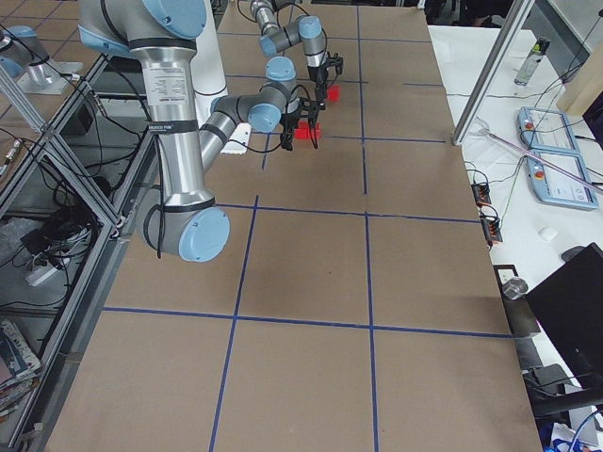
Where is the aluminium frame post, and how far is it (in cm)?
(515, 21), 103.1 cm
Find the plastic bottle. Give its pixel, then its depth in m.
(539, 50), 1.720 m
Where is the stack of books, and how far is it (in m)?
(20, 367), 1.533 m
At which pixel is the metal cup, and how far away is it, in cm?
(513, 287), 108.5 cm
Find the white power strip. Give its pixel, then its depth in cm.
(41, 274), 187.7 cm
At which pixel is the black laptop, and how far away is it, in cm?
(567, 302), 85.8 cm
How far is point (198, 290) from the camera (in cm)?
107.0
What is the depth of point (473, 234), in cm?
118.6
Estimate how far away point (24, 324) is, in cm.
174.2
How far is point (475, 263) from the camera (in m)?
1.126
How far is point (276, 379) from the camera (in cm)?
92.9
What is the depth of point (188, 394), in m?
0.908
